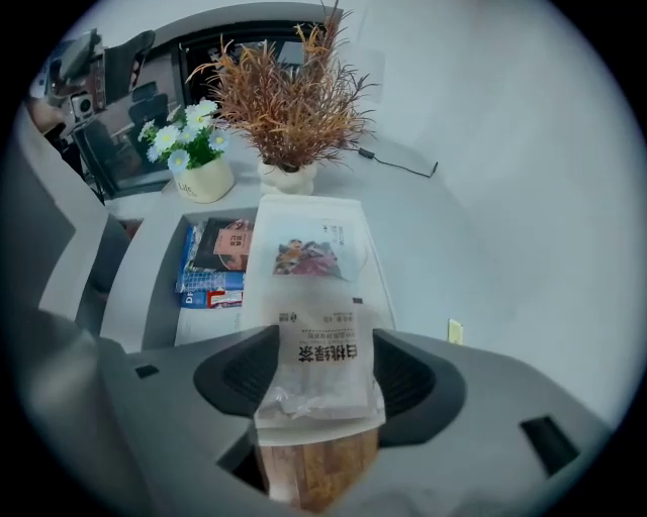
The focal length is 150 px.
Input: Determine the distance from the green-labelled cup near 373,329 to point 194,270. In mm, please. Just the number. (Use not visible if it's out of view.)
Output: not visible
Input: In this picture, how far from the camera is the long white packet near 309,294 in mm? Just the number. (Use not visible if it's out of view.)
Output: 127
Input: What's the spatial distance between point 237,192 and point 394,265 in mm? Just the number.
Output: 338
